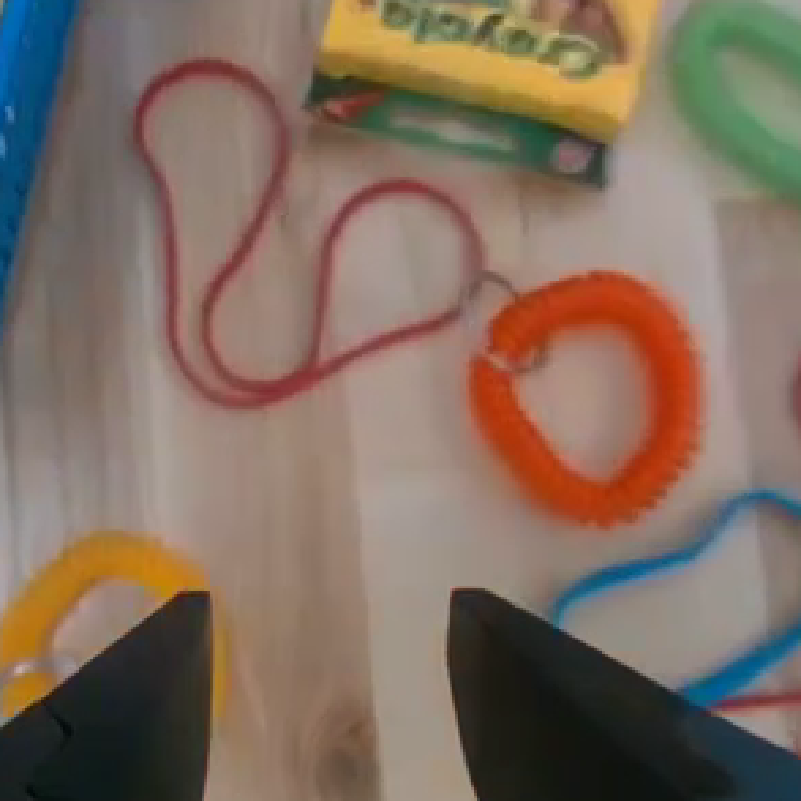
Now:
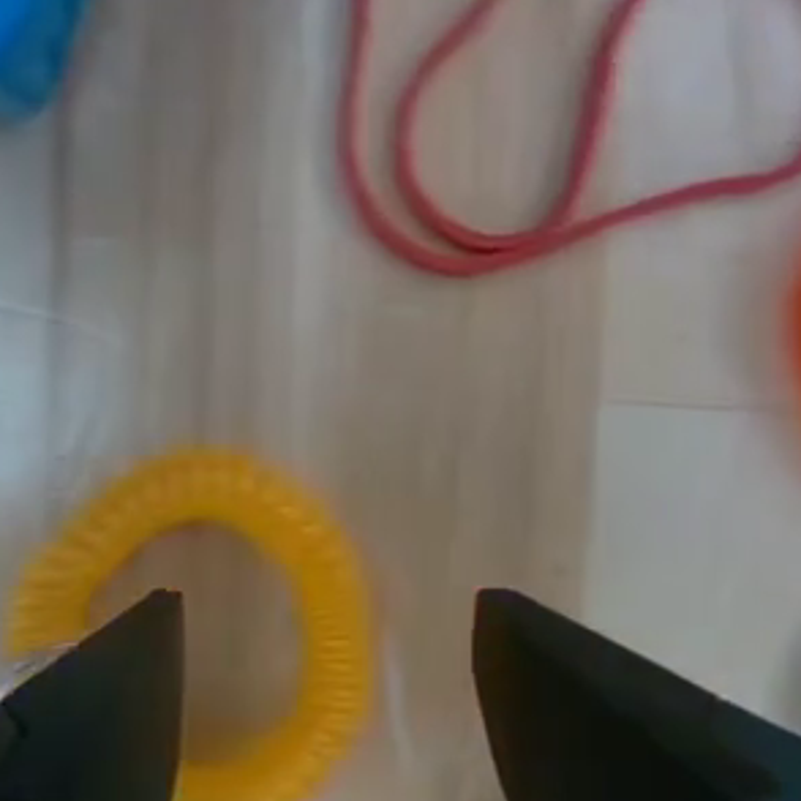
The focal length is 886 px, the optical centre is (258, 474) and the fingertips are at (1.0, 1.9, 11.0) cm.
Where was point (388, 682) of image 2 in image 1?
[243, 677]
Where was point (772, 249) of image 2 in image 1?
[451, 364]
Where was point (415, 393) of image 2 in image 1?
[237, 485]
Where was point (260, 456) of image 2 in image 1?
[142, 534]
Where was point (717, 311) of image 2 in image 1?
[421, 408]
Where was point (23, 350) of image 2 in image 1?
out of view
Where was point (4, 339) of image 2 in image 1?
out of view
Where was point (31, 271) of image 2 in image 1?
out of view
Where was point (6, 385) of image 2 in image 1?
out of view
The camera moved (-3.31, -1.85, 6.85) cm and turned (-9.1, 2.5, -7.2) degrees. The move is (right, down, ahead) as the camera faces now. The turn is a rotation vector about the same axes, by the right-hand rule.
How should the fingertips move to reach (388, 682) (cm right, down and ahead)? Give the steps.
Match in image 1: (243, 677)
Lens distortion: small
With the camera's turn undone = (243, 677) rotated by (9.1, -2.5, 7.2) degrees = (189, 528)
Disparity in x = 189 - 388 = -199 px
Pixels from centre = 189 - 258 = -69 px
Depth = (focal length · move right - pixels from centre · move ahead) / disparity = (886 · (-3.31) - (-69) · 6.85) / (-199) = (-2932.66 - (-472.65)) / (-199) = -2460.01 / (-199) = 12.4 cm
Right of the camera = (x - centre x) · depth / focal length = (388 - 258) · 12.4 / 886 = 1.8 cm
Down from the camera = (y - centre y) · depth / focal length = (682 - 474) · 12.4 / 886 = 2.9 cm
Offset = (right, down, depth) - fingertips = (1.8, 2.9, 12.4) - (1.0, 1.9, 11.0) = (0.8, 1.0, 1.4) cm
Between the fingers? maybe
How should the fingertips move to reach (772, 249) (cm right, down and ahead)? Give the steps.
Match in image 1: (451, 364)
Lens distortion: small
With the camera's turn undone = (451, 364) rotated by (9.1, -2.5, 7.2) degrees = (438, 243)
Disparity in x = 438 - 772 = -334 px
Pixels from centre = 438 - 258 = 180 px
Depth = (focal length · move right - pixels from centre · move ahead) / disparity = (886 · (-3.31) - 180 · 6.85) / (-334) = (-2932.66 - 1233) / (-334) = -4165.66 / (-334) = 12.5 cm
Right of the camera = (x - centre x) · depth / focal length = (772 - 258) · 12.5 / 886 = 7.3 cm
Down from the camera = (y - centre y) · depth / focal length = (249 - 474) · 12.5 / 886 = -3.2 cm
Offset = (right, down, depth) - fingertips = (7.3, -3.2, 12.5) - (1.0, 1.9, 11.0) = (6.3, -5.1, 1.5) cm
Between the fingers? no
